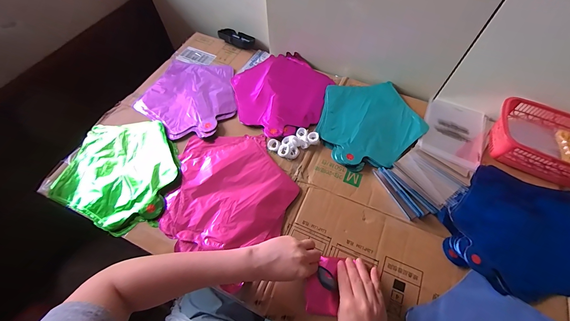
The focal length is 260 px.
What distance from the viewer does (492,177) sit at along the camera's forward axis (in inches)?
20.92

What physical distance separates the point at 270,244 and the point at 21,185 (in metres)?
1.32

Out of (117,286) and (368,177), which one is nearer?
(117,286)

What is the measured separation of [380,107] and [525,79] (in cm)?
31.2

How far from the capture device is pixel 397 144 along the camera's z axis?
57.0cm

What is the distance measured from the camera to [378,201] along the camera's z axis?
51.4 centimetres

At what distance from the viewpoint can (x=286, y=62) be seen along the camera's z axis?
2.372 feet

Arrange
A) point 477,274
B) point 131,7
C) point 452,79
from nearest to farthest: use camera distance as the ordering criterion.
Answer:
point 477,274 → point 452,79 → point 131,7

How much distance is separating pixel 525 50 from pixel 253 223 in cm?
67.3

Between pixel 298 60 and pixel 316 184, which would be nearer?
pixel 316 184

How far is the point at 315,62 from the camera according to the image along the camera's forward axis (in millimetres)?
708

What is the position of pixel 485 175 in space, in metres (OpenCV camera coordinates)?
(0.418, 0.031, 0.533)

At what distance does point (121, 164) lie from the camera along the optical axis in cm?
55.0

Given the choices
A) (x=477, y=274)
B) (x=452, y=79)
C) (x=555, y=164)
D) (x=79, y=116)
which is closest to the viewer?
(x=477, y=274)

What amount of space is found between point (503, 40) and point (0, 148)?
5.274ft

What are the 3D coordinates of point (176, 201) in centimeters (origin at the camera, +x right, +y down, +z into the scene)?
(-21.7, 8.1, 51.0)

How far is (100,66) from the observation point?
1084 mm

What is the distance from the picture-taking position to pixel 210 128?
59.0 centimetres

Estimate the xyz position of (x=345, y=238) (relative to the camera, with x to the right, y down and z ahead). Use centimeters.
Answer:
(11.3, 14.6, 48.0)

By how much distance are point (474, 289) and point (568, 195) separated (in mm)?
292

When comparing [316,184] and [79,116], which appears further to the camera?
[79,116]

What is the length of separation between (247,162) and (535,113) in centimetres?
63.8

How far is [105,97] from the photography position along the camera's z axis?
1216 millimetres
